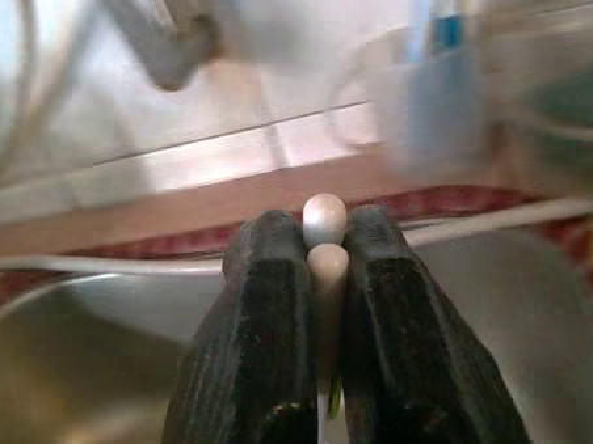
the spot at (329, 88) behind the spot at (525, 109) (depth): 11 centimeters
the spot at (51, 74) behind the spot at (581, 277) (depth): 15 centimeters
the spot at (0, 104) behind the spot at (248, 279) (depth): 33 centimeters
distance the spot at (581, 277) to the spot at (525, 109): 8 centimeters
the spot at (378, 185) z distance from camera: 34 centimeters
the spot at (0, 104) distance from the spot at (51, 74): 6 centimeters
